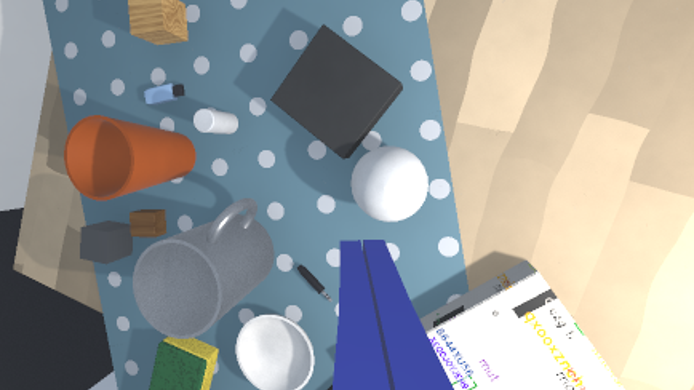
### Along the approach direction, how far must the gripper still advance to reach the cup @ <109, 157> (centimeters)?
Estimated 22.9 cm.

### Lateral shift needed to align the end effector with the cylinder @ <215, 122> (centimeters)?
It's 11.7 cm left.

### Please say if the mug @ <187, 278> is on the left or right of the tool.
Left, that's it.

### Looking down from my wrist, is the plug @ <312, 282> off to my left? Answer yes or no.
yes

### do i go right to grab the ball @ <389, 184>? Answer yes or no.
yes

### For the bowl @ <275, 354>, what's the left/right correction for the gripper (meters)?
Close to 0.067 m left.

